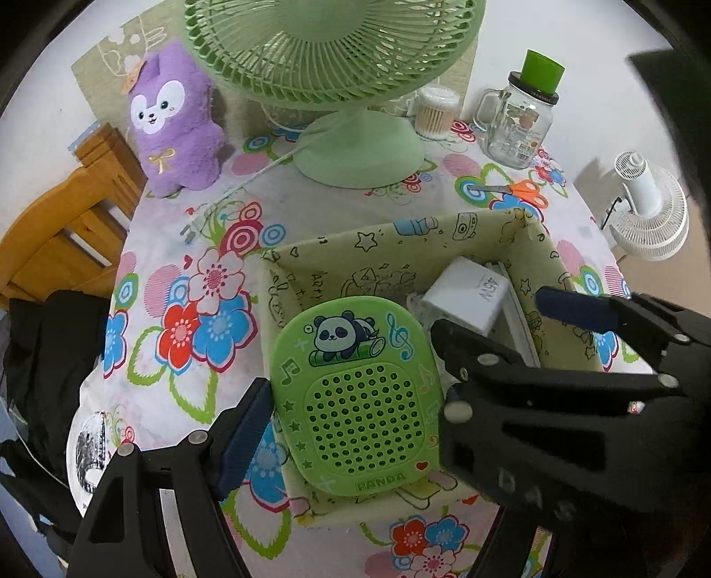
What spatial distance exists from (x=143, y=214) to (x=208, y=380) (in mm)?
289

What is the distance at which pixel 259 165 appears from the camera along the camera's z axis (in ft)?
1.09

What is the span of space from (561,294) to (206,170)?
1.304 feet

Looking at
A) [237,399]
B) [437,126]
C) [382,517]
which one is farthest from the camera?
[437,126]

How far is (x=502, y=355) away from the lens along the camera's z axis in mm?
79

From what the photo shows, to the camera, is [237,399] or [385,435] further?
[237,399]

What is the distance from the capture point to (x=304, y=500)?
9.8 centimetres

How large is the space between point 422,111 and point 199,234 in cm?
33.9

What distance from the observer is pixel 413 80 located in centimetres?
17.5

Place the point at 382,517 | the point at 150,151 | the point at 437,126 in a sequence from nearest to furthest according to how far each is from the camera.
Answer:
1. the point at 382,517
2. the point at 150,151
3. the point at 437,126

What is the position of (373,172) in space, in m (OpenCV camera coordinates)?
(0.022, -0.140, 0.305)

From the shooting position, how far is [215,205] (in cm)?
29.6

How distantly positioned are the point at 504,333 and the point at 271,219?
0.843ft

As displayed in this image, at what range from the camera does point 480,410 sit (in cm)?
5.9

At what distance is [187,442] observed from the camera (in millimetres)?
64

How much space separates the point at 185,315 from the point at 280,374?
0.20 m

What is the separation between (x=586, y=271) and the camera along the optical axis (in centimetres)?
25.9

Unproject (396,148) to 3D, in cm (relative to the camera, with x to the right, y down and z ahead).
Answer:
(5.1, -18.2, 31.5)

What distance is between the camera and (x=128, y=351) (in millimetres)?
223

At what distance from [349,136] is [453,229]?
0.22 metres

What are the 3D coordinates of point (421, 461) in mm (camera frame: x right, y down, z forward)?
(30, 77, 102)
